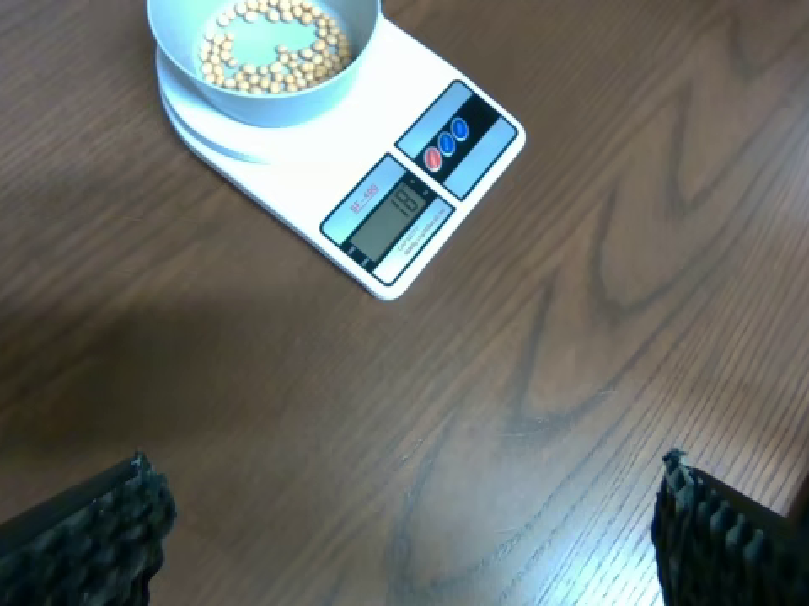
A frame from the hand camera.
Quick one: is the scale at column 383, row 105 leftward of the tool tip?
yes
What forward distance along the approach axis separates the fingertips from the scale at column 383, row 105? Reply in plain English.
Projected onto the approach axis, the distance from the fingertips to the scale at column 383, row 105 comes to 296 mm.
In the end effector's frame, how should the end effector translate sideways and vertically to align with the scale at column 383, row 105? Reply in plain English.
To line the gripper up with the scale at column 383, row 105 in its own frame, it should move 21 mm to the left and 32 mm up.
